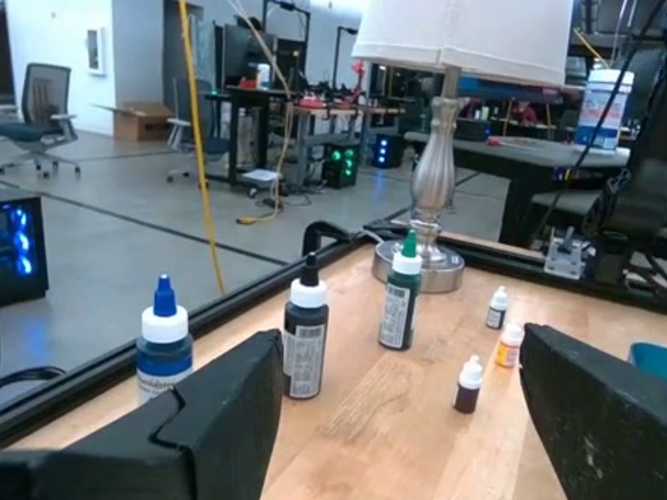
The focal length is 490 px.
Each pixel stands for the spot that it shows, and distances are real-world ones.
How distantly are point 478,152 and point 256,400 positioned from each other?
3.802ft

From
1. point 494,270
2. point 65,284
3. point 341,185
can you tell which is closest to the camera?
point 494,270

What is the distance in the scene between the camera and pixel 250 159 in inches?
190.74

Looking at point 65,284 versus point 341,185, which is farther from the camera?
point 341,185

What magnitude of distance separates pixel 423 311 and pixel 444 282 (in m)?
0.075

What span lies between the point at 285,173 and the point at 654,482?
4.900 metres

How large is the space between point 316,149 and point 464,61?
4619 millimetres

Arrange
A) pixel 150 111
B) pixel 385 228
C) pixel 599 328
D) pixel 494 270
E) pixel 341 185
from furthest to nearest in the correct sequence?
pixel 150 111 > pixel 341 185 > pixel 385 228 > pixel 494 270 > pixel 599 328

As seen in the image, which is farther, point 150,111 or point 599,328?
point 150,111

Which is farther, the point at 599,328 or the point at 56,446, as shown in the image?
the point at 599,328

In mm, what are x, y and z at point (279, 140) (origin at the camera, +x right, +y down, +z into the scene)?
(-531, -1090, 4910)

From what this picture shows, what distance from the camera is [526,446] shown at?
0.367m

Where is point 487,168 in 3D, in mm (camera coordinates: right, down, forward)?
(364, -192, 1149)

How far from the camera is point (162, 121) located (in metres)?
5.766

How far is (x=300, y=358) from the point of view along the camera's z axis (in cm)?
38.3

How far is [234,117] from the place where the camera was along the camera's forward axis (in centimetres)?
451.6

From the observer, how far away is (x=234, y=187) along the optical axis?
15.771 feet

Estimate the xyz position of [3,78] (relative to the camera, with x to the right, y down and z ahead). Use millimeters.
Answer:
(-3526, -1841, 5356)

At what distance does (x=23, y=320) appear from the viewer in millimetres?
2130

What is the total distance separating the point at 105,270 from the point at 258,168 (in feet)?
7.697

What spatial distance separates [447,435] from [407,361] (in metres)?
0.108

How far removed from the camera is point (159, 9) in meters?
5.705

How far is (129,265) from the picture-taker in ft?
9.202
